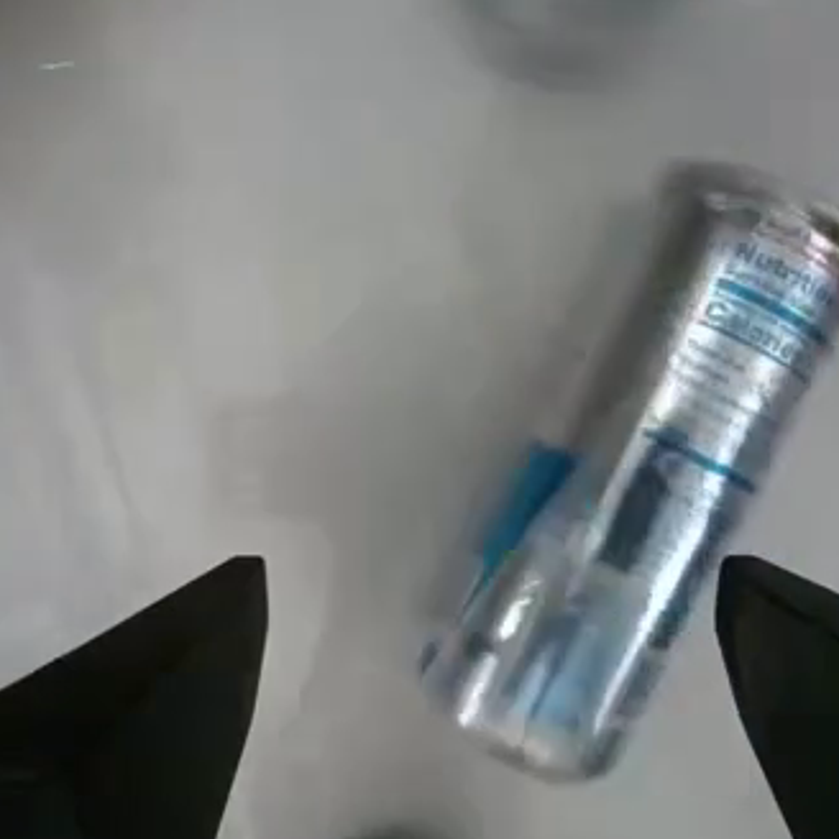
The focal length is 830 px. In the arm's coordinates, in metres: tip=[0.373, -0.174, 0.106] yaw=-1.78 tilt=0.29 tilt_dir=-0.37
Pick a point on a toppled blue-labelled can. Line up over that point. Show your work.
Toppled blue-labelled can: pixel (645, 489)
Going straight down, the gripper lands at: (427, 490)
Offset right in the picture ≈ 0.042 m
Offset up in the picture ≈ 0.006 m
Picture right, in the arm's axes = (cos(yaw), sin(yaw)) = (cos(-1.78), sin(-1.78)) = (-0.208, -0.978)
Picture up, in the arm's axes = (-sin(yaw), cos(yaw)) = (0.978, -0.208)
Move = offset right × picture right + offset up × picture up = 0.042 × (-0.208, -0.978) + 0.006 × (0.978, -0.208) = (-0.003, -0.042) m
New position = tip + move = (0.373, -0.174) + (-0.003, -0.042) = (0.370, -0.216) m
Length of the move = √((-0.003)² + (-0.042)²) = 0.042 m
Lined up before the move (within 0.02 m)? 0.042 ≥ 0.02, so no
